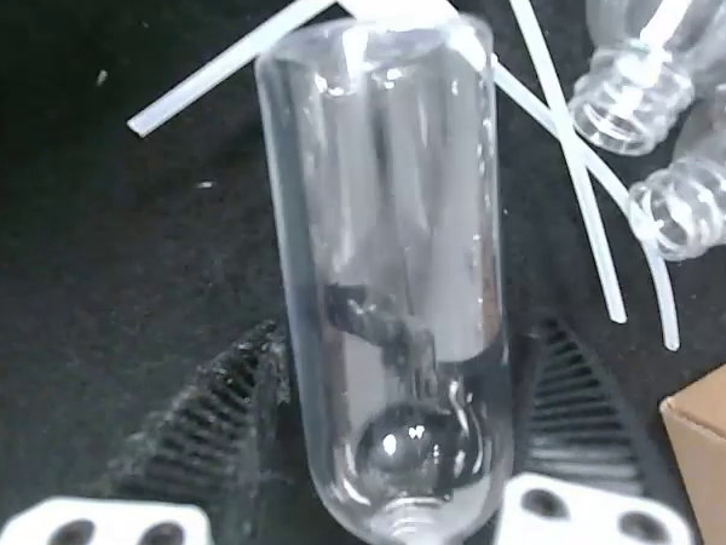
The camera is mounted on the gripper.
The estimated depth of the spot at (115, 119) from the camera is 111 millimetres.
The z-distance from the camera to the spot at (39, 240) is 112 millimetres.
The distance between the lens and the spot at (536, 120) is 129 millimetres.
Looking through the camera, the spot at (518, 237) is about 134 millimetres away.
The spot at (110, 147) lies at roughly 112 millimetres from the camera.
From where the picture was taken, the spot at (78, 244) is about 114 millimetres away.
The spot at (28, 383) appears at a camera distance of 116 millimetres.
